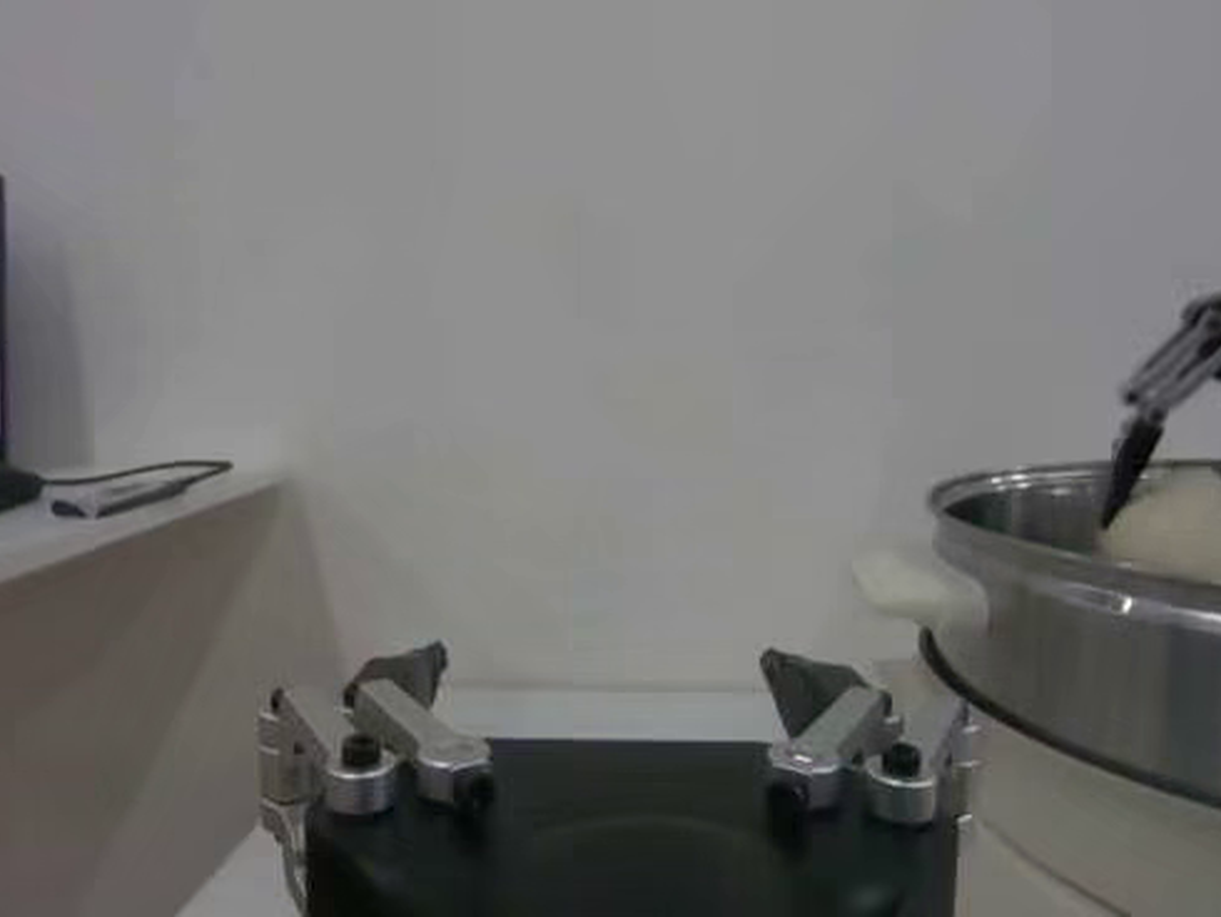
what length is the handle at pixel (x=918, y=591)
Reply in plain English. I'd say 62 millimeters.
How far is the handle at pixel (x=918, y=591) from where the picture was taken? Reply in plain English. Roughly 350 millimeters.
